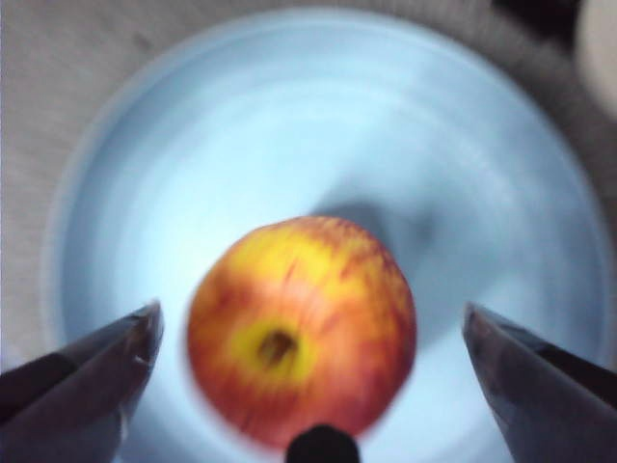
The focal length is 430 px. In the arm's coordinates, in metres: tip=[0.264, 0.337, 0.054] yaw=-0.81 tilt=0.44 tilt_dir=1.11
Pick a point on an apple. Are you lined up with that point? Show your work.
Apple: pixel (301, 330)
Going straight down, the gripper lands at: (315, 314)
Gap right in the image ≈ 0.001 m
Gap up in the image ≈ 0.001 m
Image right, in the arm's axes = (cos(yaw), sin(yaw)) = (cos(-0.81), sin(-0.81)) = (0.689, -0.724)
Image up, in the arm's axes = (-sin(yaw), cos(yaw)) = (0.724, 0.689)
Move = gap right × image right + gap up × image up = 0.001 × (0.689, -0.724) + 0.001 × (0.724, 0.689) = (0.001, 0.000) m
Target = tip + move = (0.264, 0.337) + (0.001, 0.000) = (0.265, 0.337) m
Distance to move = √(0.001² + 0.000²) = 0.001 m
Lined up (within 0.02 m)? 0.001 < 0.02, so yes
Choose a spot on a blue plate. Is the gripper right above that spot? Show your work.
Blue plate: pixel (359, 116)
Going straight down, the gripper lands at: (315, 314)
Gap right in the image ≈ 0.012 m
Gap up in the image ≈ 0.070 m
Image right, in the arm's axes = (cos(yaw), sin(yaw)) = (cos(-0.81), sin(-0.81)) = (0.689, -0.724)
Image up, in the arm's axes = (-sin(yaw), cos(yaw)) = (0.724, 0.689)
Move = gap right × image right + gap up × image up = 0.012 × (0.689, -0.724) + 0.070 × (0.724, 0.689) = (0.059, 0.040) m
Target = tip + move = (0.264, 0.337) + (0.059, 0.040) = (0.323, 0.377) m
Distance to move = √(0.059² + 0.040²) = 0.071 m
Lined up (within 0.02 m)? 0.071 ≥ 0.02, so no
